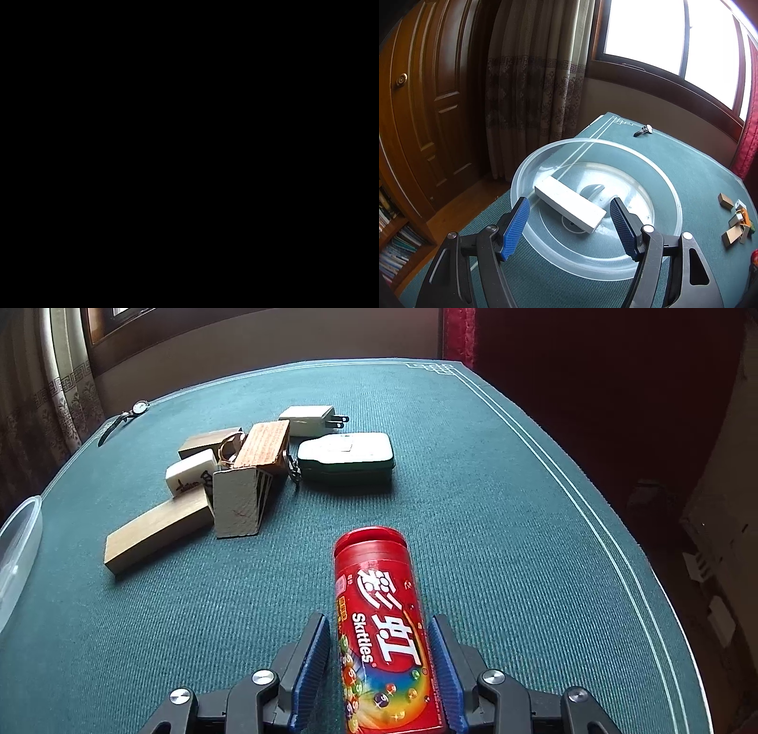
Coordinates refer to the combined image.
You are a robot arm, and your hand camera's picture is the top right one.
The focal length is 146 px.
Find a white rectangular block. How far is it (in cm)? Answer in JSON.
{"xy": [568, 204], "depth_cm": 15.8}
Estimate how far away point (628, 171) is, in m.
0.244
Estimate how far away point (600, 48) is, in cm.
66.4
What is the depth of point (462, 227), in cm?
71.1
